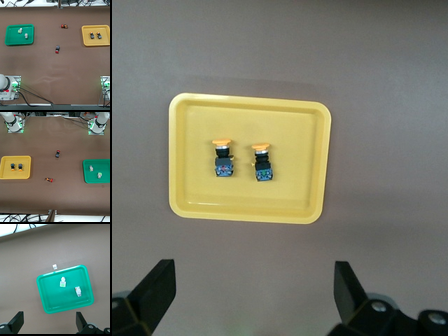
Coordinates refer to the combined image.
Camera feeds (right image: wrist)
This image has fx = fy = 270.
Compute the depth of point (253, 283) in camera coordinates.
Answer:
About 65.0 cm
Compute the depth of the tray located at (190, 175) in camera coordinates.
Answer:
About 60.1 cm
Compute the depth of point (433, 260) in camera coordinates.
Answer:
About 65.9 cm
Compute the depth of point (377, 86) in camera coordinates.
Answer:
About 58.3 cm
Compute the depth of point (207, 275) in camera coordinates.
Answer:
About 64.2 cm
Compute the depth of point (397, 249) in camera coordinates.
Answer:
About 65.0 cm
